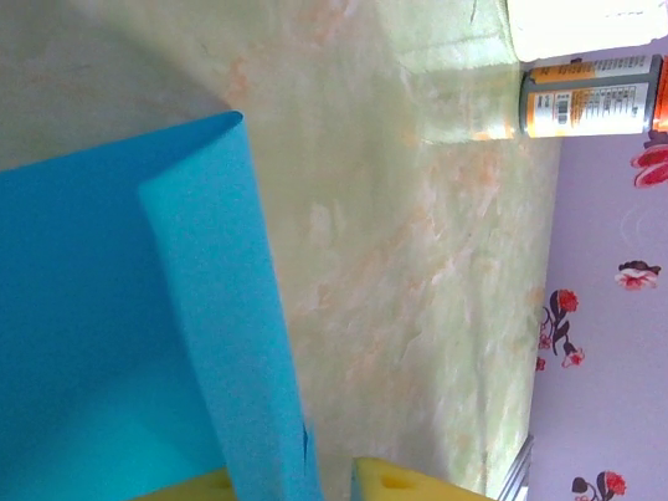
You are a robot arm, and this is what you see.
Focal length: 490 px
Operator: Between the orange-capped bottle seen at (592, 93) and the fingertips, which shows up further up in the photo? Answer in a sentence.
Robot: The orange-capped bottle seen at (592, 93) is further up in the photo.
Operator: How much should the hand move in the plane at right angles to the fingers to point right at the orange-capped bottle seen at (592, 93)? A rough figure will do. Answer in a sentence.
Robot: Shift 202 mm to the right and 30 mm up.
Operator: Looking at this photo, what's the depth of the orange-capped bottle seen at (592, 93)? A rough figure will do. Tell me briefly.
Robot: About 353 mm.
